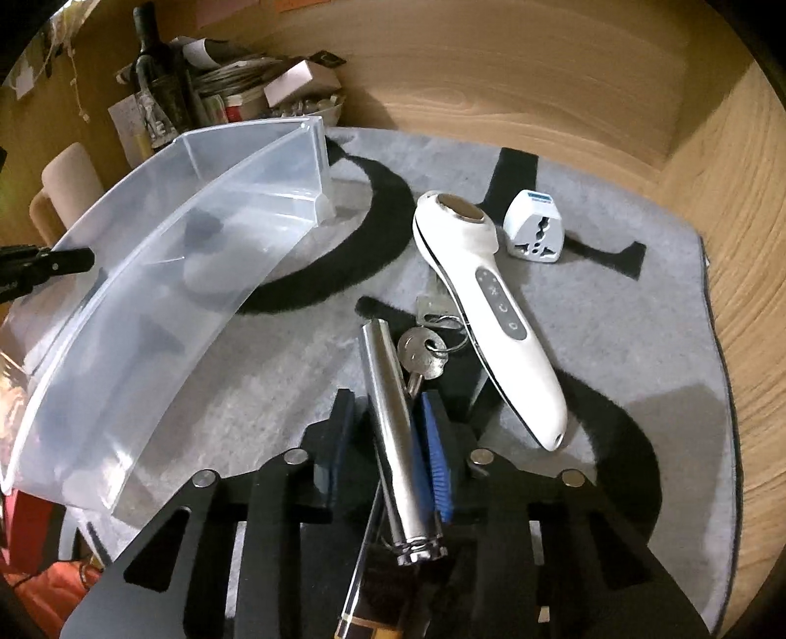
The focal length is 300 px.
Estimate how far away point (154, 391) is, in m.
0.132
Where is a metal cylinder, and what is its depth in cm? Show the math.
Location: (399, 458)
Edge pixels: (375, 445), (417, 436)
Size in pixels = √((417 − 375)² + (445 − 436)²) = 43 px
Real size ≈ 1.4 cm
Distance = focal length × real size / size in pixels = 300 × 1.4 / 43 = 9.8 cm
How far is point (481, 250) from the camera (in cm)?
14.6
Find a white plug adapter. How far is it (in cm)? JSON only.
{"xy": [533, 229], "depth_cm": 15.8}
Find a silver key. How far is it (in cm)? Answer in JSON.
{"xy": [424, 364], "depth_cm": 13.7}
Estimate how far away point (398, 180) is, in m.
0.237
